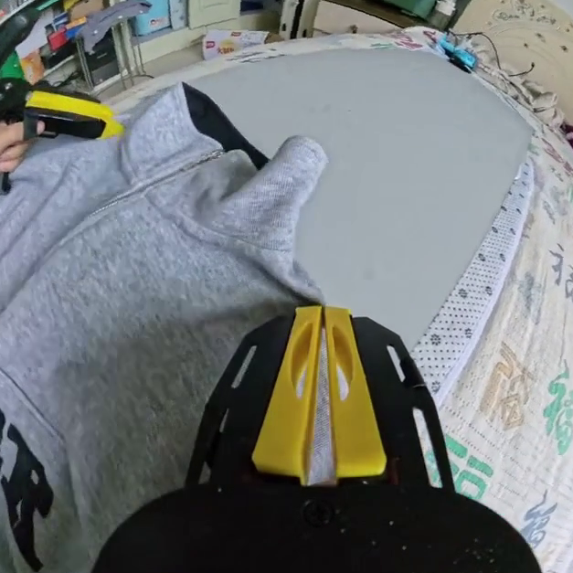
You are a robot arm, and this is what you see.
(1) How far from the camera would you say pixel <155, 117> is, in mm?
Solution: 229
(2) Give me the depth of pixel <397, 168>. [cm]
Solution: 28.9
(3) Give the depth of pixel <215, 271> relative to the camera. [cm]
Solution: 19.9
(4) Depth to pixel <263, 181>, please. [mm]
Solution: 194
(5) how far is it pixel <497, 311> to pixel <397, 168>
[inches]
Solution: 8.4
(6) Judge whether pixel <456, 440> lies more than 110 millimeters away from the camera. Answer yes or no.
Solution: Yes.
